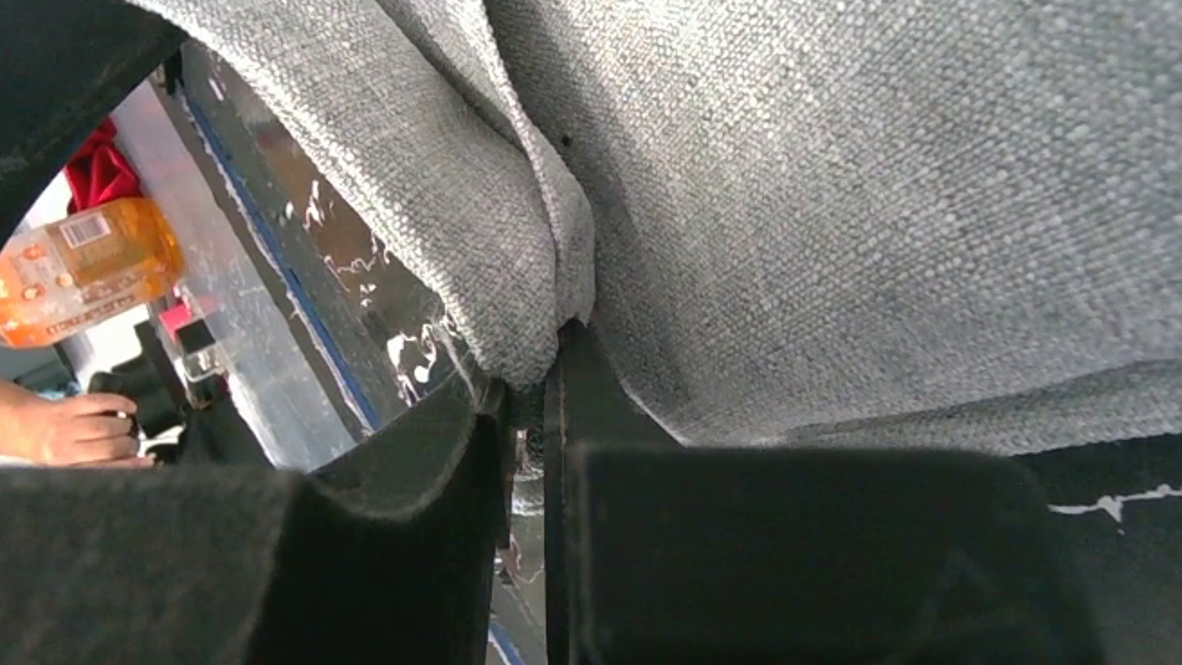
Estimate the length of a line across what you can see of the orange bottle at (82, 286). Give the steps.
Real size ≈ 8.9 cm
Opposite edges: (56, 224), (98, 321)
Size in the image = √((98 - 56)² + (321 - 224)²) = 106 px
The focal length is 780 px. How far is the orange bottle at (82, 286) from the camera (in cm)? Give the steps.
Depth = focal length × real size / size in the image = 780 × 8.9 / 106 = 65.5 cm
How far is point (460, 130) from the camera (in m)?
0.138
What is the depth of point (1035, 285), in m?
0.080
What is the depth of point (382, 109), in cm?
13.2
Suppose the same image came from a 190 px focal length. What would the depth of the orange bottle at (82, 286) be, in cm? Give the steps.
Depth = focal length × real size / size in the image = 190 × 8.9 / 106 = 16.0 cm
